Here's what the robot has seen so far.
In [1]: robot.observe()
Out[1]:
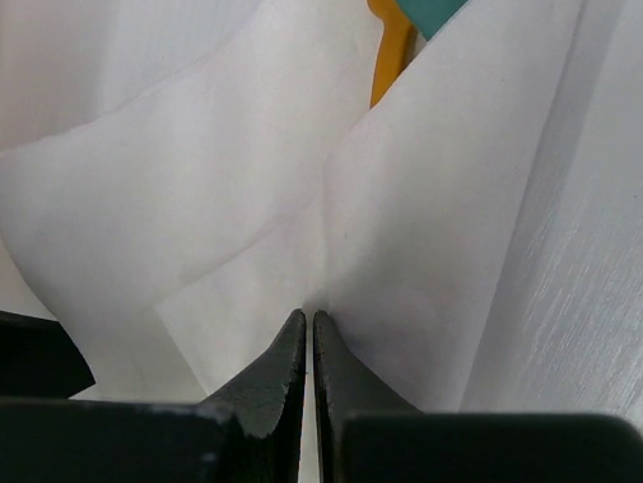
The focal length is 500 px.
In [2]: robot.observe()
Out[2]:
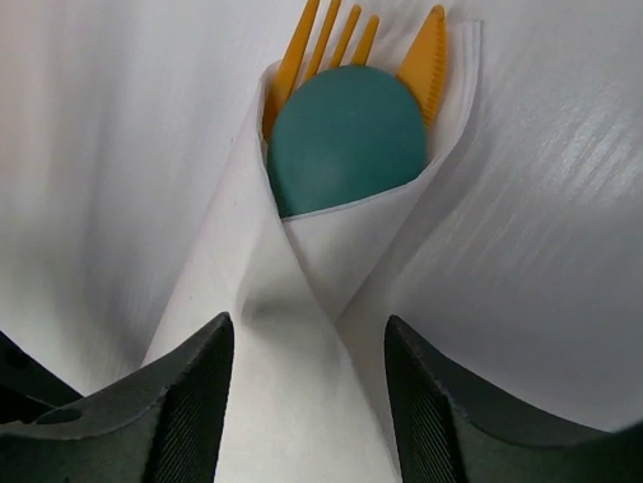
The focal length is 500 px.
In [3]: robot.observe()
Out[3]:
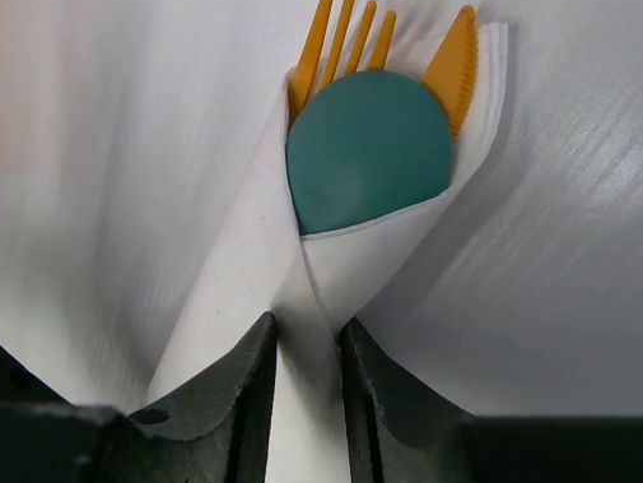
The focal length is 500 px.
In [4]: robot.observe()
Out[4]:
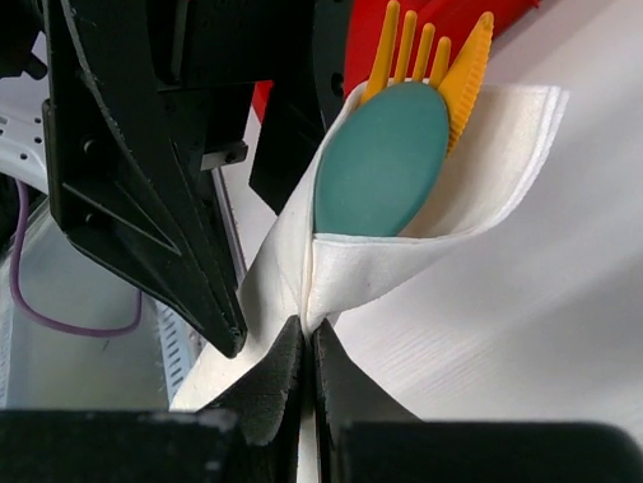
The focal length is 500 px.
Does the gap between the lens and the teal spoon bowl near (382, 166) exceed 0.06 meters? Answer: Yes
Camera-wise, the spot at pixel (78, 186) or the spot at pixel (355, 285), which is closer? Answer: The spot at pixel (355, 285)
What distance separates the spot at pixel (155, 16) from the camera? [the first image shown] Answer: 0.168 meters
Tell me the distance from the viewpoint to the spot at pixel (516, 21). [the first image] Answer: 0.119 meters
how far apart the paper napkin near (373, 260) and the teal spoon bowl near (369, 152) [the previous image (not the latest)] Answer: 0.027 meters
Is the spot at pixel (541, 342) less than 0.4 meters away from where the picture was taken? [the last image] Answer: Yes
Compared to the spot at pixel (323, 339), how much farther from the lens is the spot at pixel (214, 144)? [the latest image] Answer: 0.100 meters
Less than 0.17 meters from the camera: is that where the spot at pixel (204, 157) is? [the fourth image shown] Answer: No
